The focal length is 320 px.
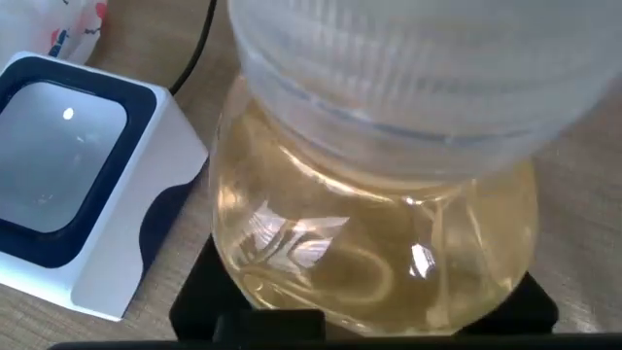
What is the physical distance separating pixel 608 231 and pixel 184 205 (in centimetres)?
26.0

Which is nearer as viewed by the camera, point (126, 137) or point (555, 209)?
point (126, 137)

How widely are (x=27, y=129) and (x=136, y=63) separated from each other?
4.56 inches

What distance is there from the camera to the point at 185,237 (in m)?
0.19

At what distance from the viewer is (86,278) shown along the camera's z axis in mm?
131

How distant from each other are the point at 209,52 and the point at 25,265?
0.18 meters

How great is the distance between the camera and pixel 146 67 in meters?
0.24

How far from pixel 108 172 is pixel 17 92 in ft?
0.24

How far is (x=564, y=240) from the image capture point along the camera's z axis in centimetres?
18.7

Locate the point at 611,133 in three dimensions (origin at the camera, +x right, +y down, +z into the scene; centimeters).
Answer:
(20.7, -2.7, 21.5)

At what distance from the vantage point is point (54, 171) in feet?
0.47

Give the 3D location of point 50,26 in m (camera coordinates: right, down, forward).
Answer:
(-0.172, -0.097, 0.206)

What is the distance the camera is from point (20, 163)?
14.5cm

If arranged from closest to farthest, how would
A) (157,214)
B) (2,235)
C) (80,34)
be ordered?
(2,235) → (157,214) → (80,34)

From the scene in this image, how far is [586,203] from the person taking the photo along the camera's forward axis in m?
0.20

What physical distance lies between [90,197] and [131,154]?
0.03 meters

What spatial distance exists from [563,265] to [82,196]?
0.25m

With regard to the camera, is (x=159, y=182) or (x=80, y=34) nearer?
(x=159, y=182)

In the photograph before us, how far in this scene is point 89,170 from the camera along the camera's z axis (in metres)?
0.14

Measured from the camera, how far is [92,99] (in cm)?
15.4

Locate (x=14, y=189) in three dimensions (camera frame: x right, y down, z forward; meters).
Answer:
(-0.134, 0.007, 0.141)

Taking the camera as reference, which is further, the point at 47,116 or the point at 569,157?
the point at 569,157

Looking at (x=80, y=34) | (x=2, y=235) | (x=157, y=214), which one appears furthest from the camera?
(x=80, y=34)
